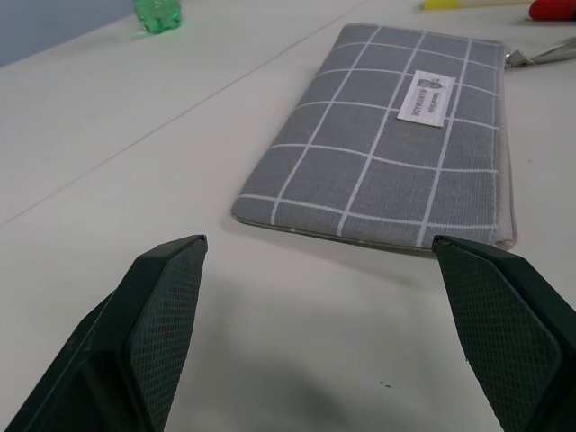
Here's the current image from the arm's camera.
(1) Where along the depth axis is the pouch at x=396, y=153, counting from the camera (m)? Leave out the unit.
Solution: 0.185
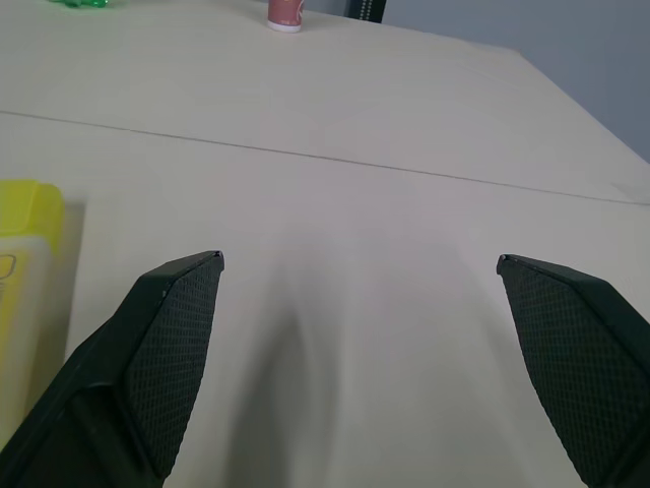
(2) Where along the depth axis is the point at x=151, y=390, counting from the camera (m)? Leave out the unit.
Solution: 0.063
